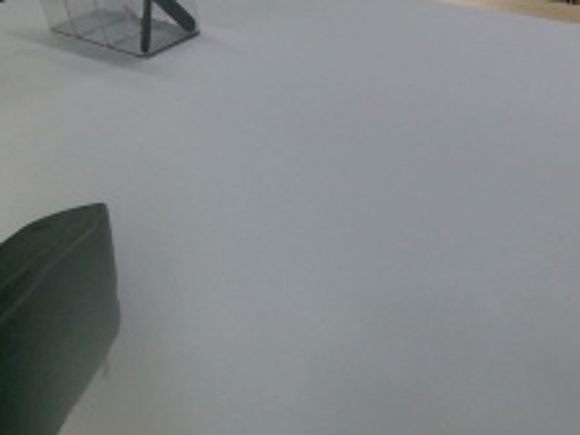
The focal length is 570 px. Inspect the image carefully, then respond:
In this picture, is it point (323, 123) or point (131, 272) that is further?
point (323, 123)

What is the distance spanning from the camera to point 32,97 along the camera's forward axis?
38.0 cm

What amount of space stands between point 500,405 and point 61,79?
0.353m

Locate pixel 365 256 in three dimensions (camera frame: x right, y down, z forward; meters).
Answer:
(0.031, 0.016, 0.228)

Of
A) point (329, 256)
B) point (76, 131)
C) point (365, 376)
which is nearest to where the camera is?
point (365, 376)

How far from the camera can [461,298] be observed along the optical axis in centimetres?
20.4

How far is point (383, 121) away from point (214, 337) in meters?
0.161

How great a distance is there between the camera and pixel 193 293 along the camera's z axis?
22.4cm

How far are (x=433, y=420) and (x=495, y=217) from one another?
101 mm

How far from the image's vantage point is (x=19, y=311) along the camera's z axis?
68 mm

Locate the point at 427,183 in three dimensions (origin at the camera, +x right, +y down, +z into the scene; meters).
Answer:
(0.065, -0.016, 0.260)

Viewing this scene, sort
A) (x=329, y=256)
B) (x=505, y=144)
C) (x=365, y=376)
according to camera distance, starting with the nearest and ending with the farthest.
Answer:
(x=365, y=376)
(x=329, y=256)
(x=505, y=144)

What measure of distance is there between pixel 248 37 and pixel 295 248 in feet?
0.799

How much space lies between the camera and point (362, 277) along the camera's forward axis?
219mm

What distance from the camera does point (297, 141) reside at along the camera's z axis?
0.990 ft

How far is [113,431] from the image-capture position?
18.2cm

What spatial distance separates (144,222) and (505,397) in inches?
6.61

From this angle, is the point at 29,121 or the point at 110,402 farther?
the point at 29,121

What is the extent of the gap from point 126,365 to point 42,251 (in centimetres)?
13.5

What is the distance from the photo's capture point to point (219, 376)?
193 millimetres

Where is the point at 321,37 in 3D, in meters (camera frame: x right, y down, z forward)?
(0.024, -0.133, 0.412)

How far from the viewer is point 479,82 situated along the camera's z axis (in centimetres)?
33.2

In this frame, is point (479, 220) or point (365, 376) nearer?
point (365, 376)
